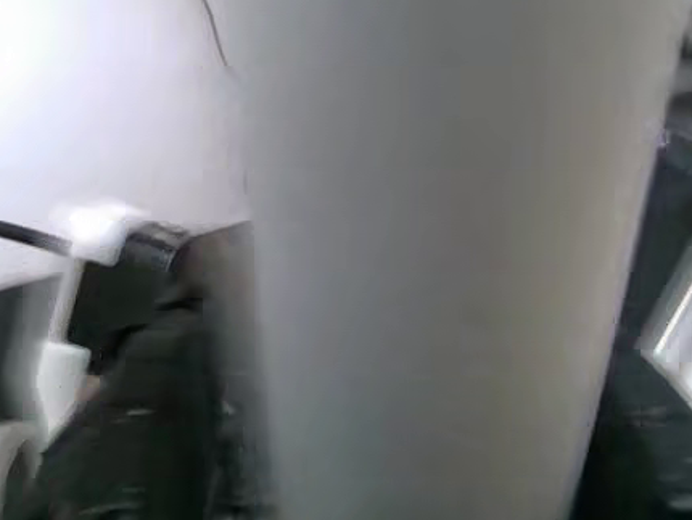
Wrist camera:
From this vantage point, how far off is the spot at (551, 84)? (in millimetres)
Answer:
52 mm.
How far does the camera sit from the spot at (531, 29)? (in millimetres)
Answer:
50 mm.
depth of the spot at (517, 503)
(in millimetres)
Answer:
64 mm.
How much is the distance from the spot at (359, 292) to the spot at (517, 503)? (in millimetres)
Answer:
27 mm.
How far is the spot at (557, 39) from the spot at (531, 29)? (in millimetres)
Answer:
2 mm.
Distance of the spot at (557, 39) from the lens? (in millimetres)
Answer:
50 mm.
